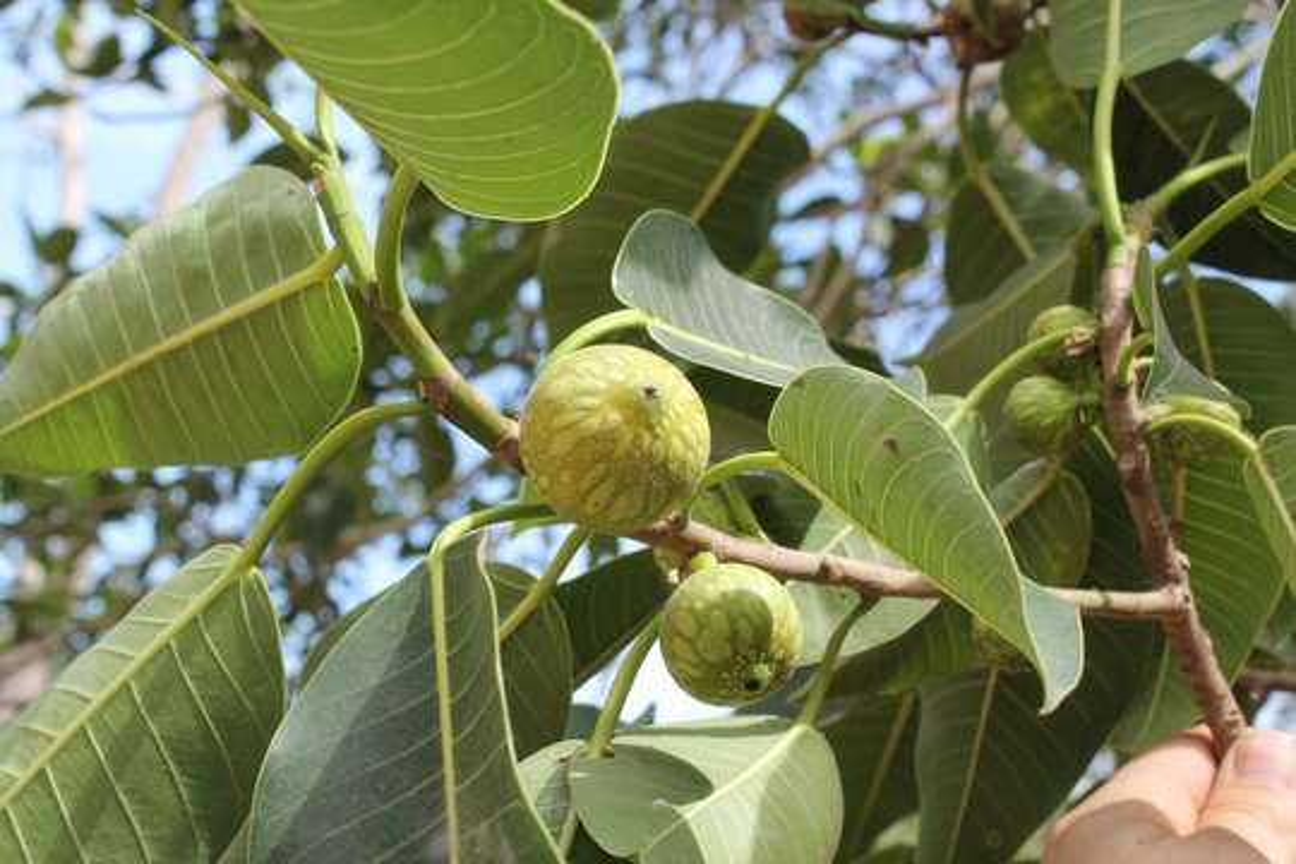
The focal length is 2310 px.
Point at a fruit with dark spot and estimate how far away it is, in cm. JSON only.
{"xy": [615, 438], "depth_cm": 46.4}
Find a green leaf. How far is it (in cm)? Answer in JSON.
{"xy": [922, 507], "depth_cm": 45.9}
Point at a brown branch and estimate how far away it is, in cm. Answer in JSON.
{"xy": [879, 574], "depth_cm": 53.7}
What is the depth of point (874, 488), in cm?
47.6
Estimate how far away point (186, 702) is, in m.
0.534
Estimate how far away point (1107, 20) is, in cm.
67.1
